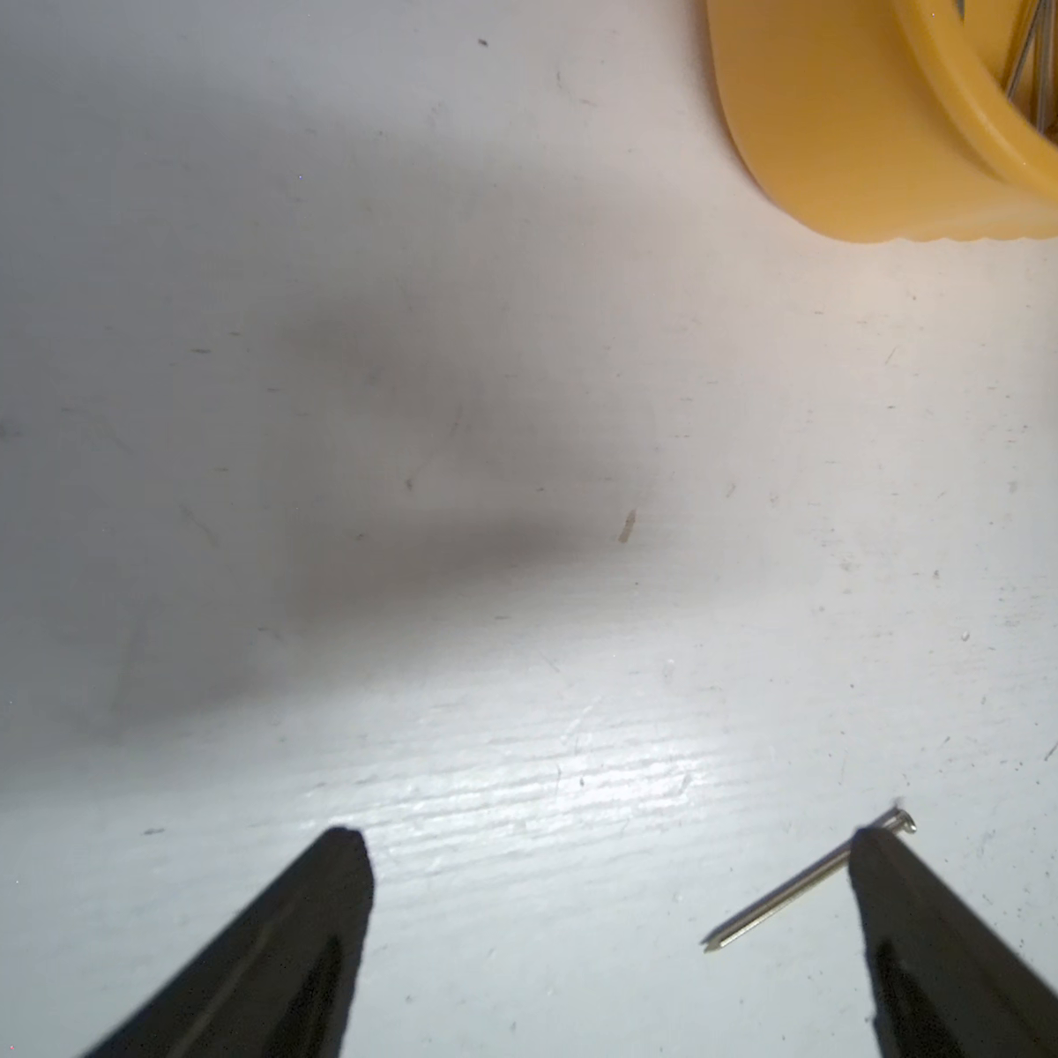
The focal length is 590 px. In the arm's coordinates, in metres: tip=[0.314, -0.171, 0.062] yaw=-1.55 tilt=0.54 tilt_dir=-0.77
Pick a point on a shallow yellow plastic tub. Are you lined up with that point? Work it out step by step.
Shallow yellow plastic tub: at (885, 141)
Spot straight below the gripper: (533, 725)
Gap right in the picture ≈ 0.053 m
Gap up in the picture ≈ 0.112 m
Picture right, in the arm's axes = (cos(yaw), sin(yaw)) = (cos(-1.55), sin(-1.55)) = (0.021, -1.000)
Picture up, in the arm's axes = (-sin(yaw), cos(yaw)) = (1.000, 0.021)
Move = gap right * picture right + gap up * picture up = 0.053 * (0.021, -1.000) + 0.112 * (1.000, 0.021) = (0.113, -0.051) m
New position = tip + move = (0.314, -0.171) + (0.113, -0.051) = (0.427, -0.222) m
Distance to move = sqrt(0.113^2 + (-0.051)^2) = 0.124 m
Lined up (within 0.02 m)? 0.124 >= 0.02, so no
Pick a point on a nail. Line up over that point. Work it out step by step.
Nail: at (726, 931)
Spot straight below the gripper: (533, 725)
Gap right in the picture ≈ 0.056 m
Gap up in the picture ≈ -0.066 m
Picture right, in the arm's axes = (cos(yaw), sin(yaw)) = (cos(-1.55), sin(-1.55)) = (0.021, -1.000)
Picture up, in the arm's axes = (-sin(yaw), cos(yaw)) = (1.000, 0.021)
Move = gap right * picture right + gap up * picture up = 0.056 * (0.021, -1.000) + (-0.066) * (1.000, 0.021) = (-0.065, -0.057) m
New position = tip + move = (0.314, -0.171) + (-0.065, -0.057) = (0.249, -0.228) m
Distance to move = sqrt((-0.065)^2 + (-0.057)^2) = 0.086 m
Already lined up (within 0.02 m)? 0.086 >= 0.02, so no
